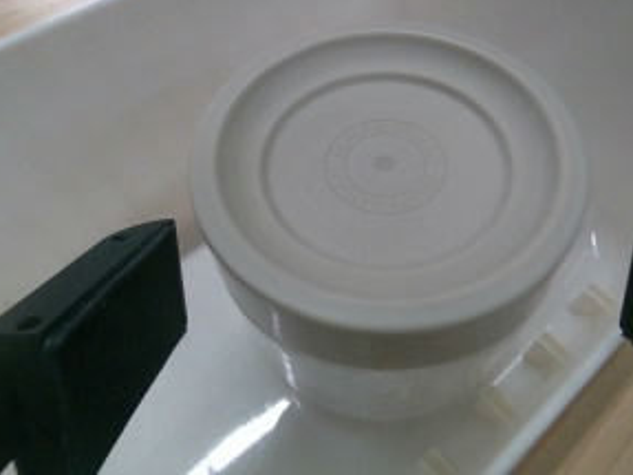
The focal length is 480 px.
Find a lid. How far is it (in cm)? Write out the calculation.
Position in the image: (389, 162)
Opposite edges: (193, 190), (583, 173)
Size in pixels = sqrt((583 - 193)^2 + (190 - 173)^2) = 390 px
True size ≈ 7.5 cm
Distance from the camera = focal length * true size / size in pixels = 480 * 7.5 / 390 = 9.2 cm
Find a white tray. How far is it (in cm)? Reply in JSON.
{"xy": [45, 124], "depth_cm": 13.1}
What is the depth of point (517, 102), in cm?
10.5
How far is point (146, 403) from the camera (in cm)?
15.5
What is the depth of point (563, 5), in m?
0.15
